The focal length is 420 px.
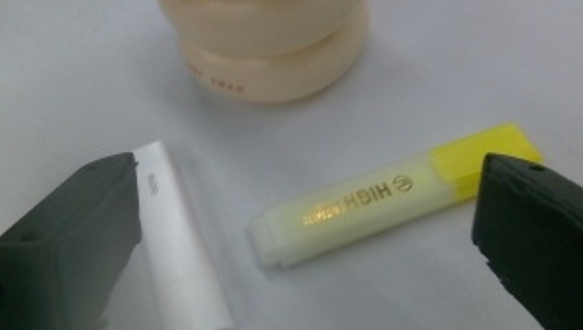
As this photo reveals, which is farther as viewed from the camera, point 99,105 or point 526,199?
point 99,105

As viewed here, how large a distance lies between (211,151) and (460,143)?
113 millimetres

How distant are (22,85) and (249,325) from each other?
7.81 inches

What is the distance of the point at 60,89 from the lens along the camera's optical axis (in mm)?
236

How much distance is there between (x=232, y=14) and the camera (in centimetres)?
16.3

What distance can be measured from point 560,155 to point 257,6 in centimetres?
14.4

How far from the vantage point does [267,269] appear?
0.172 metres

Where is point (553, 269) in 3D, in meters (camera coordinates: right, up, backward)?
(0.047, -0.019, -0.078)

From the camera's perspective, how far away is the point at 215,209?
187mm

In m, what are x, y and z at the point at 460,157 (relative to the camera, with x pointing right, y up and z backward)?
(0.069, 0.003, -0.175)

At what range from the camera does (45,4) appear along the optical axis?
11.04 inches

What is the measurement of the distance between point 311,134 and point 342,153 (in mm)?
18

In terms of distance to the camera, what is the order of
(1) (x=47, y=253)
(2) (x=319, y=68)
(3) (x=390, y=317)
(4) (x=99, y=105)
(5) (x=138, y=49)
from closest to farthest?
(1) (x=47, y=253) < (3) (x=390, y=317) < (2) (x=319, y=68) < (4) (x=99, y=105) < (5) (x=138, y=49)

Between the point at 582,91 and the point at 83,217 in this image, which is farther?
the point at 582,91

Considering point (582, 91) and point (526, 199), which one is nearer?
point (526, 199)

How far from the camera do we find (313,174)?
193 millimetres

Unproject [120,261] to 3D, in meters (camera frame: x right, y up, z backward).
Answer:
(-0.035, -0.020, -0.084)

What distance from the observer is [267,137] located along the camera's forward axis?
0.673 feet

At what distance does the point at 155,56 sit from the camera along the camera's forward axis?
242 millimetres

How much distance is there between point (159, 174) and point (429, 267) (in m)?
0.115

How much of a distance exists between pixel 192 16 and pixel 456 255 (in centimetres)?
14.3

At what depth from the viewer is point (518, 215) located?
0.278 feet

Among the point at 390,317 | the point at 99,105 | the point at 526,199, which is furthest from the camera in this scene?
the point at 99,105
